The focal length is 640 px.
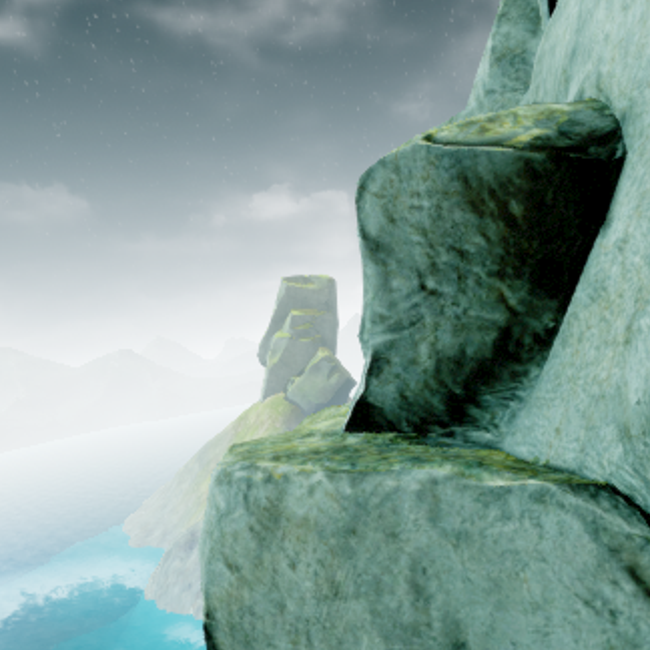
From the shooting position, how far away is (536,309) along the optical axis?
45.5 inches

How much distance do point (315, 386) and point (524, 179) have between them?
7129 centimetres

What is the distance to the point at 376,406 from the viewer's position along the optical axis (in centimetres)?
133

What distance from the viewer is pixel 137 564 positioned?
65.6 meters

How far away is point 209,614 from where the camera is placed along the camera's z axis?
47.3 inches

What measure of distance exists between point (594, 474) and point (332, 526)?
436 millimetres

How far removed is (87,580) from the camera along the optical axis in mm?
67113

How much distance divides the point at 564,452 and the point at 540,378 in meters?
0.20

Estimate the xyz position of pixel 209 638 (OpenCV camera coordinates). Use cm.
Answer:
(-20, 57, 119)

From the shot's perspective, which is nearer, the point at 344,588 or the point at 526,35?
the point at 344,588

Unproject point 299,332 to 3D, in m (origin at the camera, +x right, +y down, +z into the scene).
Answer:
(-2.28, 1.07, 76.38)

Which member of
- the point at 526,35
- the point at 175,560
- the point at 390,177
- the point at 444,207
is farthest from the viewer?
the point at 175,560

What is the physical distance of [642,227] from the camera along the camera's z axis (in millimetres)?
926

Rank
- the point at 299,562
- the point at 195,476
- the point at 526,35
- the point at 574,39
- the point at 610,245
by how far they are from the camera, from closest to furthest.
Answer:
the point at 610,245
the point at 299,562
the point at 574,39
the point at 526,35
the point at 195,476

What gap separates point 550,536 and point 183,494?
76449 millimetres

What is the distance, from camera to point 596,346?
0.98 metres

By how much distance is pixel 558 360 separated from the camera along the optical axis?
1.11 metres

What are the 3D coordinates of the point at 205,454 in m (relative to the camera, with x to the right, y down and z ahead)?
(-12.77, 14.92, 75.71)

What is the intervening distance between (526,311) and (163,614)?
51.6 metres

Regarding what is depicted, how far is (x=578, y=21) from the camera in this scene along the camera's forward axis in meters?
1.43

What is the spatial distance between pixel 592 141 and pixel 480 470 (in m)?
0.60

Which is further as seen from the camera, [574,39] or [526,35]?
[526,35]

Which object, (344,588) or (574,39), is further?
(574,39)
